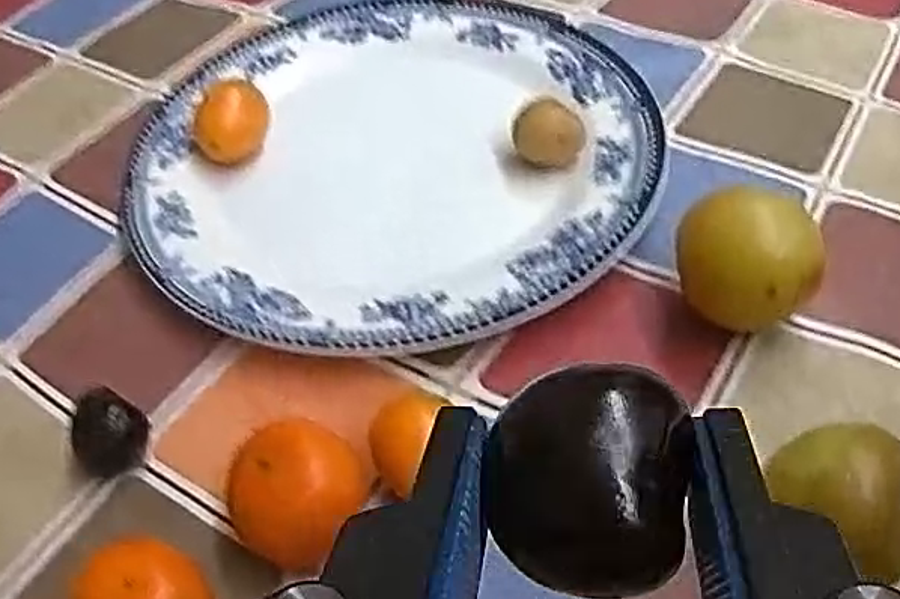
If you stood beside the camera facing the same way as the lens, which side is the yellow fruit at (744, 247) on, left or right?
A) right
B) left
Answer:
A) right
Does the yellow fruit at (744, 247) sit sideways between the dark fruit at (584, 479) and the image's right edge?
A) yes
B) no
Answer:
A) yes
